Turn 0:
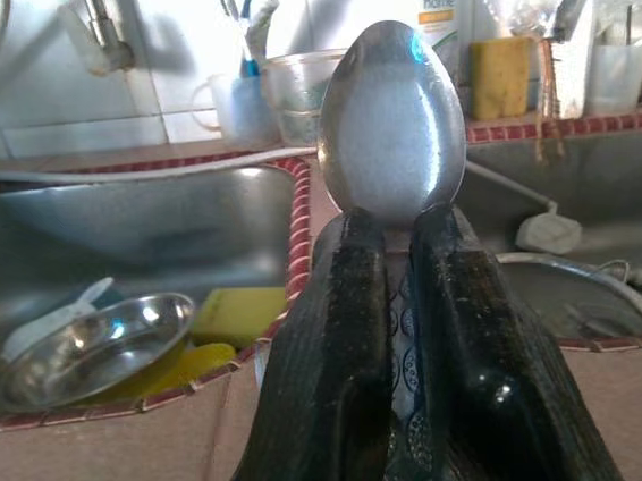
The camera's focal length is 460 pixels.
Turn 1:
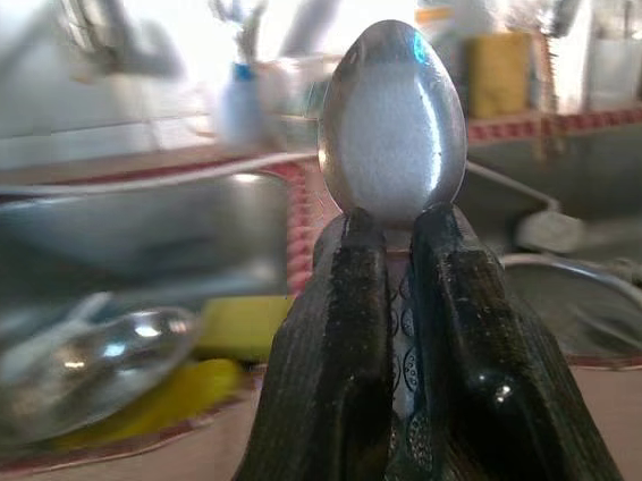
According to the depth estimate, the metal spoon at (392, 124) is 107 mm from the camera.
